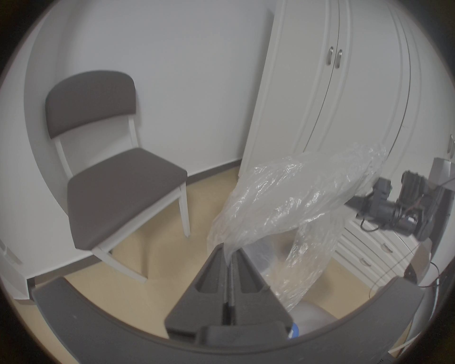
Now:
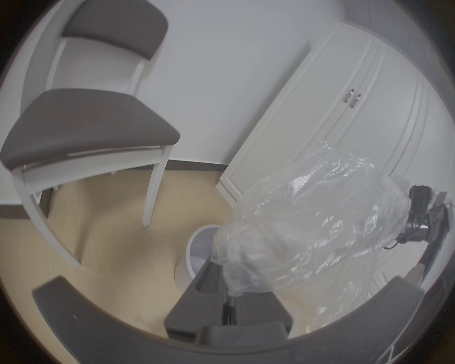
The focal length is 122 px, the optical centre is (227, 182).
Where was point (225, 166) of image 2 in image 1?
[240, 160]
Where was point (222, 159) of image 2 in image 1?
[236, 154]
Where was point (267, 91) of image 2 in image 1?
[251, 77]
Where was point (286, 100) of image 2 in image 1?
[270, 83]
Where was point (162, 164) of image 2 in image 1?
[183, 194]
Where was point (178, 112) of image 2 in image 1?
[180, 136]
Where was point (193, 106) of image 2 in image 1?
[190, 126]
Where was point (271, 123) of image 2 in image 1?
[265, 111]
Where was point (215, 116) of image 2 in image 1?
[213, 124]
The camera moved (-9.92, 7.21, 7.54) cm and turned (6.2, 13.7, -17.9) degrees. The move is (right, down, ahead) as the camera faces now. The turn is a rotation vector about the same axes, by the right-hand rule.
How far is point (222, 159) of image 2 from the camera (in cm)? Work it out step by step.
Same point in image 1: (236, 154)
Lens distortion: small
Corrected for the turn = (236, 154) rotated by (-6.2, -13.7, 17.9) degrees = (213, 167)
Disparity in x = 213 − 222 = -9 px, too small to triangulate
Depth by eye ≈ 118.6 cm
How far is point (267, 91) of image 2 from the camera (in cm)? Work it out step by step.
Same point in image 1: (251, 77)
Lens distortion: too large to triangulate
Depth by eye ≈ 83.9 cm
